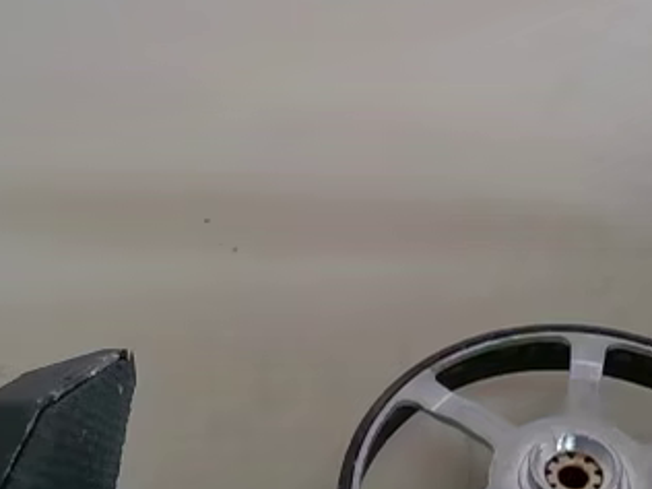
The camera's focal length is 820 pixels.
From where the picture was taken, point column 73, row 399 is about 8.2 centimetres away.
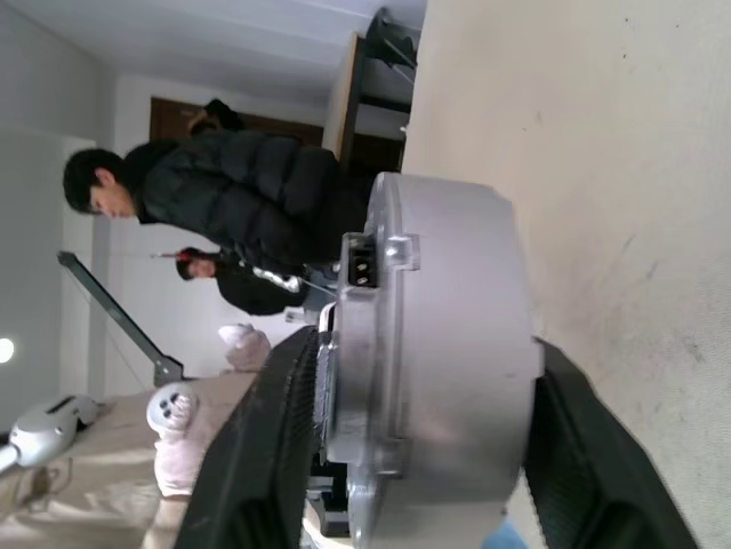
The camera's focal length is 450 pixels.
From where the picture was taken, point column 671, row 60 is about 19.1 centimetres away.
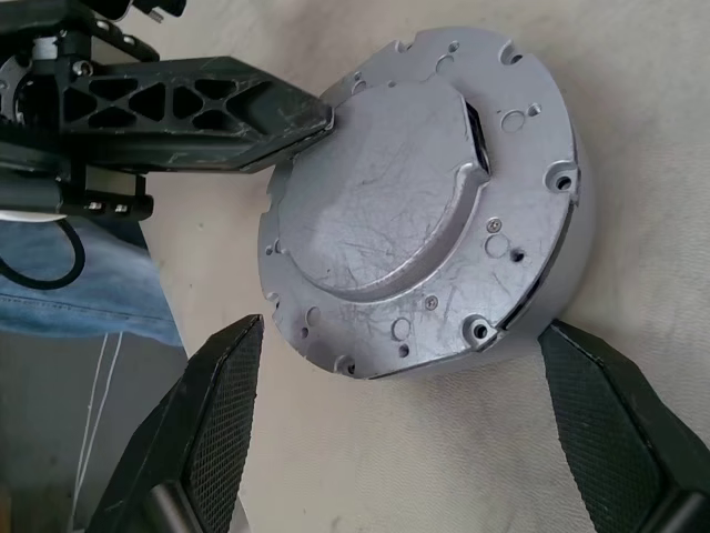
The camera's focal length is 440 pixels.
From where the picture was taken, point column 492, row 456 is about 11.0 centimetres away.
